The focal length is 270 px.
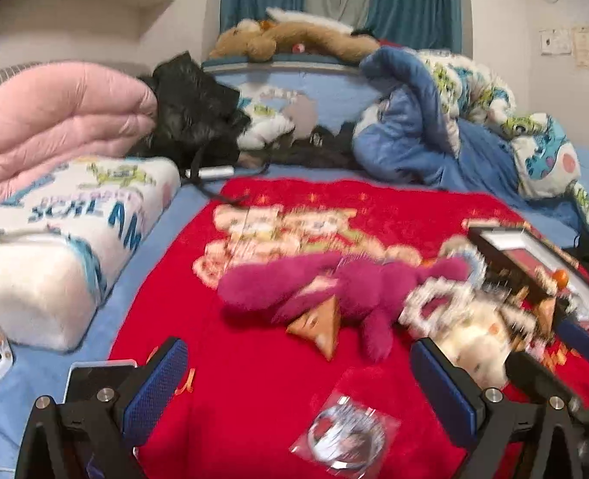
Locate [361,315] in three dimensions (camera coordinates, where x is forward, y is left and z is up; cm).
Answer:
(23.7, -6.3, -7.2)

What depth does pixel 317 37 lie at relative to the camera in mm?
1005

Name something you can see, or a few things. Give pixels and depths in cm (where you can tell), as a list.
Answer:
- red blanket (255,418): 16.2 cm
- black tray (539,267)
- white pillow (53,241)
- white plush animal (475,341): 17.9 cm
- clear bag (348,438)
- magenta plush bear (341,293): 23.6 cm

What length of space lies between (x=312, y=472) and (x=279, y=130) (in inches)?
48.77

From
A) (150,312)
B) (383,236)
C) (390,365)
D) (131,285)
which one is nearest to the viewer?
(390,365)

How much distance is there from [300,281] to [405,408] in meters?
0.149

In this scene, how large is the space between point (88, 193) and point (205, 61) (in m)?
1.158

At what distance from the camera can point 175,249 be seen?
0.367m

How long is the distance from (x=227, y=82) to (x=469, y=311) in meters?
1.407

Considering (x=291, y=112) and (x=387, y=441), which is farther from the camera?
(x=291, y=112)

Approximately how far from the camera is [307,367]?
21.1 cm

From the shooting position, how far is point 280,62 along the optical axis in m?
1.095

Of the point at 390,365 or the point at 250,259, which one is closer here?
the point at 390,365

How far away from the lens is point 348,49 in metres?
0.979

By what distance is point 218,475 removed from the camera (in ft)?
0.379

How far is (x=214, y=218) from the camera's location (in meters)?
0.487

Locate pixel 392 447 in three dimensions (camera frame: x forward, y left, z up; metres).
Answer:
(0.139, -0.072, -0.151)

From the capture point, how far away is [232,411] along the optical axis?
165mm
